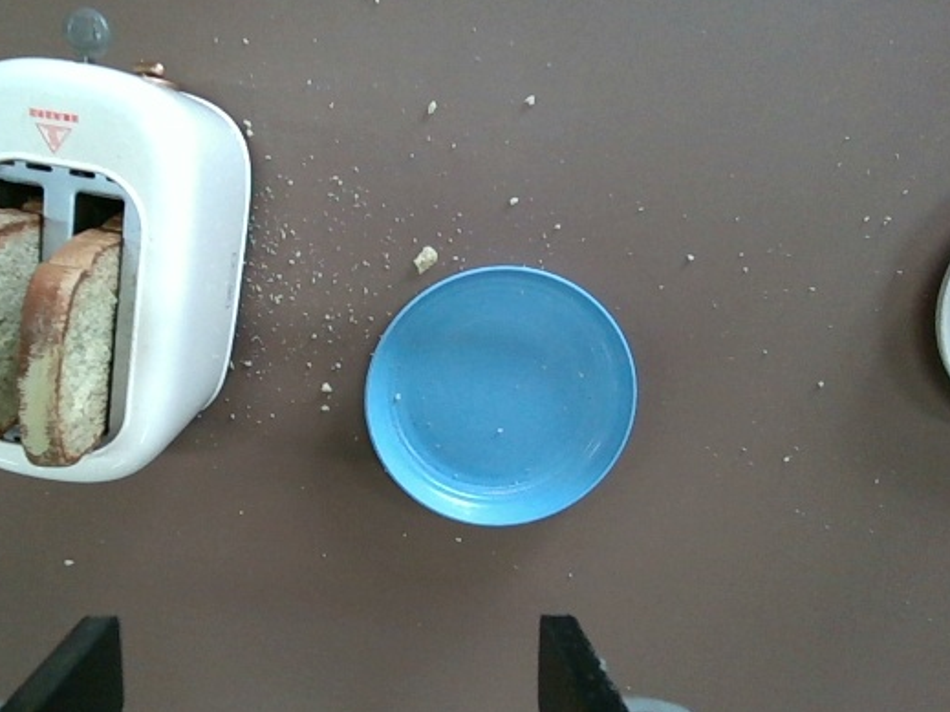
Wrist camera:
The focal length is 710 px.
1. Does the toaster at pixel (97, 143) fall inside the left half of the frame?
yes
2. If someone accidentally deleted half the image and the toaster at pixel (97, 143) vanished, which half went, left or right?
left
